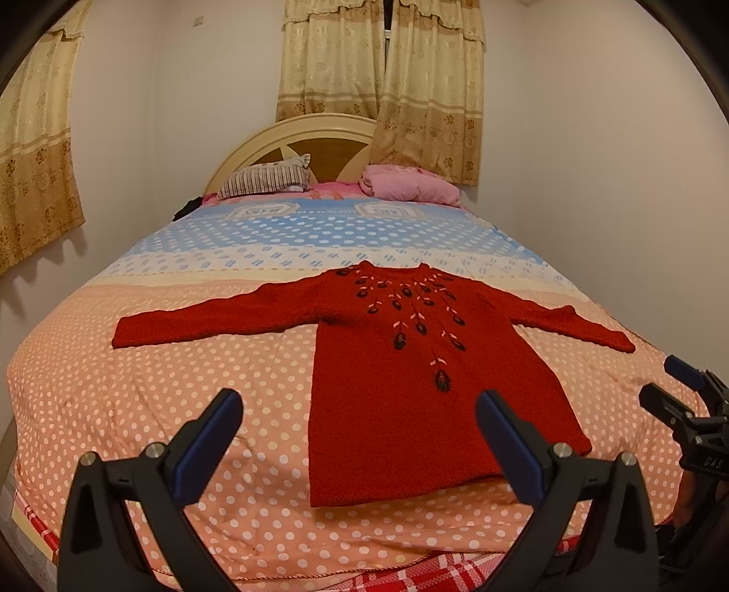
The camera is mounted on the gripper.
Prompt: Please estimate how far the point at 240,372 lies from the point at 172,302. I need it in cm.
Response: 28 centimeters

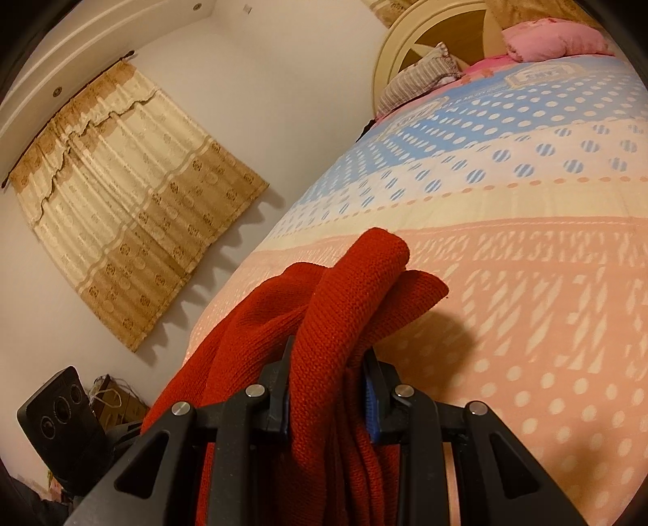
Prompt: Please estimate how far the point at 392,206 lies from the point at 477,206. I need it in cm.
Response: 16 centimeters

